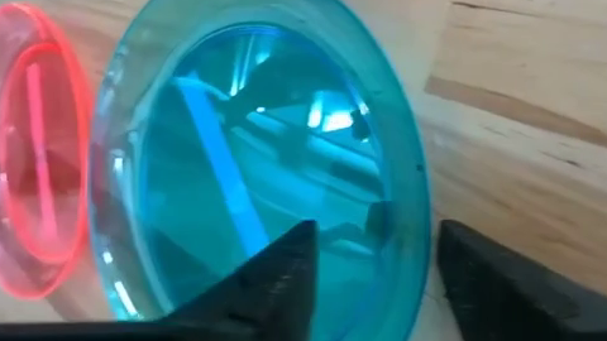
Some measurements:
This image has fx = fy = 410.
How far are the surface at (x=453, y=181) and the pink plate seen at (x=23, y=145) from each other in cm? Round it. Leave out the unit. 22
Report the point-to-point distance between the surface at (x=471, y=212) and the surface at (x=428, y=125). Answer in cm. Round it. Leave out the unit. 2
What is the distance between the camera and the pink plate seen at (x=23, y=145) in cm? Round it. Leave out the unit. 22
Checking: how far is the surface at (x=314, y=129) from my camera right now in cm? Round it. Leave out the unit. 11
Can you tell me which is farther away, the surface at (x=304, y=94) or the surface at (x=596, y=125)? surface at (x=304, y=94)
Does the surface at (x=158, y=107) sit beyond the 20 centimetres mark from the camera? nope
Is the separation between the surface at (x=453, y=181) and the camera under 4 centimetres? nope
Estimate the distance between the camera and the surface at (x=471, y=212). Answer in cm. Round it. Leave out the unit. 9
